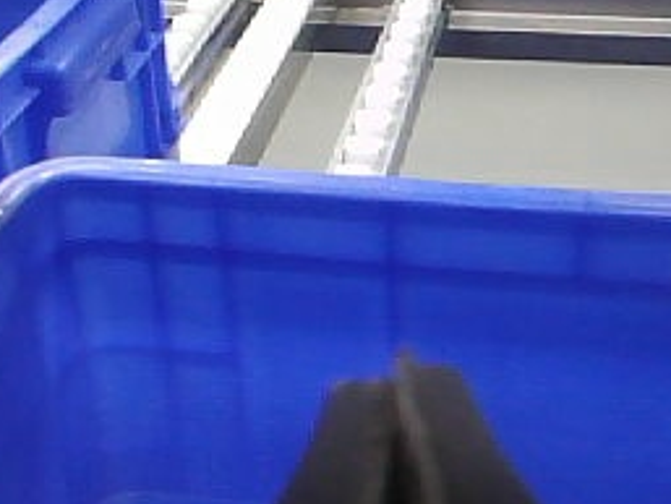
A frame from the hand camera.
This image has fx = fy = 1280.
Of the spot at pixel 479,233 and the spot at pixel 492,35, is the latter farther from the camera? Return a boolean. True
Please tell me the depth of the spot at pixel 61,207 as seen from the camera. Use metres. 0.49
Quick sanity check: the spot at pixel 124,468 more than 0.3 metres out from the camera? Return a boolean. True
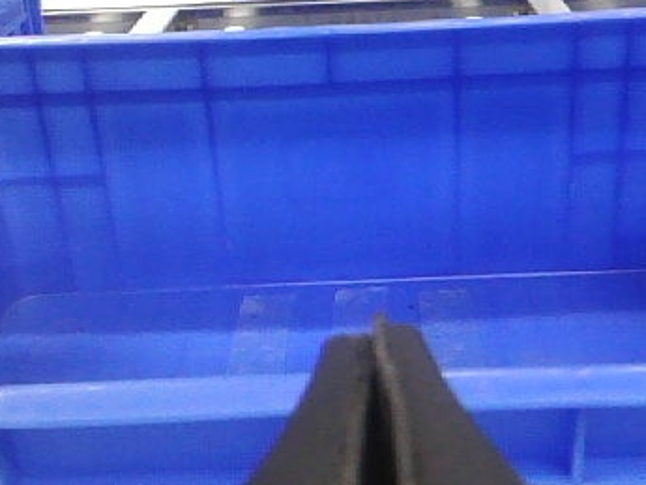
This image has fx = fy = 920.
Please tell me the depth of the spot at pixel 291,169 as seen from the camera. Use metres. 0.53
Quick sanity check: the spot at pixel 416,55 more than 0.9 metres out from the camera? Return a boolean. False
